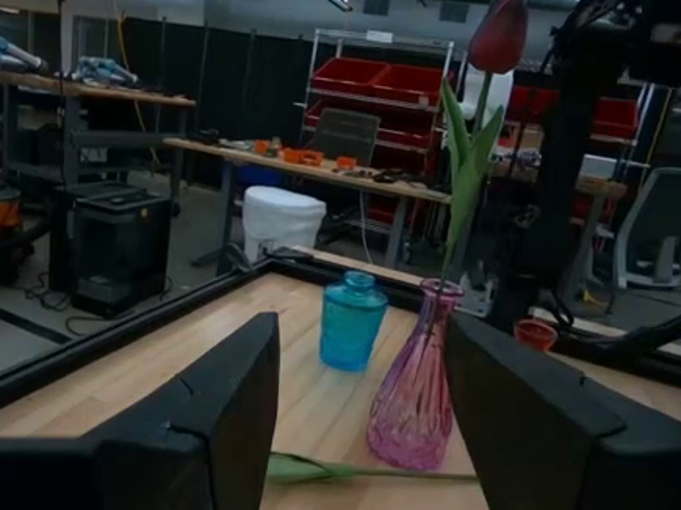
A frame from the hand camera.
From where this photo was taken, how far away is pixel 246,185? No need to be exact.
11 feet

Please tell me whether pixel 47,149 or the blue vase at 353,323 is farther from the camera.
pixel 47,149

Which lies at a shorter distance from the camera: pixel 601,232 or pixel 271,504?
pixel 271,504

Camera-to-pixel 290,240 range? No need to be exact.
8 feet

